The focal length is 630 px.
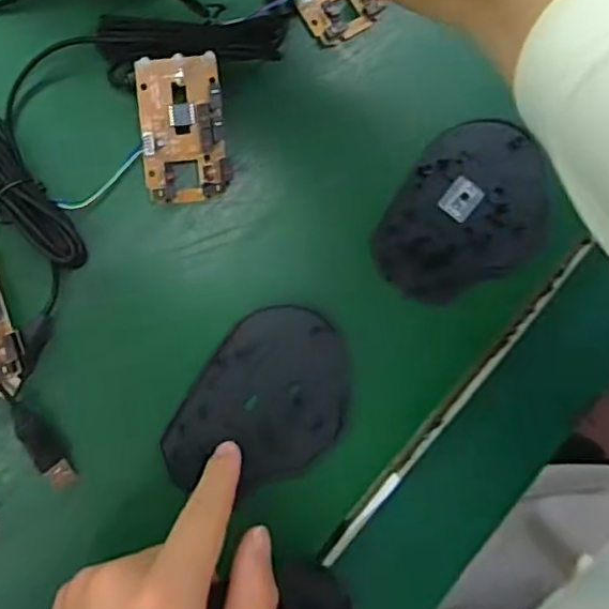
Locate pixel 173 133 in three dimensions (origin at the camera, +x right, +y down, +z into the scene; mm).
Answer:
(-72, -94, 327)

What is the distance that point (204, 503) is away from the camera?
0.288 metres

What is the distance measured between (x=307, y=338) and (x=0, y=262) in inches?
6.70

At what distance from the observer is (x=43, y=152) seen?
12.59 inches

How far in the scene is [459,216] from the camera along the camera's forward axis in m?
0.370

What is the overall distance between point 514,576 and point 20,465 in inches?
12.81

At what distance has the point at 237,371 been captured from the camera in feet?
1.133

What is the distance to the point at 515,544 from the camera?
1.604 ft

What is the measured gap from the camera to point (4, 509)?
0.321m

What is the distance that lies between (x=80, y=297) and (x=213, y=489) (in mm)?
117

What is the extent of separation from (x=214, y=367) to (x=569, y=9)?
230 mm

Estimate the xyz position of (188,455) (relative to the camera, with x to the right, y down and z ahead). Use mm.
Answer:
(-64, 74, 337)

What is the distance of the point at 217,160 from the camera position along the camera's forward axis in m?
0.334

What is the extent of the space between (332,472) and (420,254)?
0.127 metres

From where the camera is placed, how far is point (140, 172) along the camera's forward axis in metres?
0.328

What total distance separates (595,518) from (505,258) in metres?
0.229

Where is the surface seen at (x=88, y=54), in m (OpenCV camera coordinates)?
(-0.124, -0.145, 0.328)

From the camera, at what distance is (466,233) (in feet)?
1.221
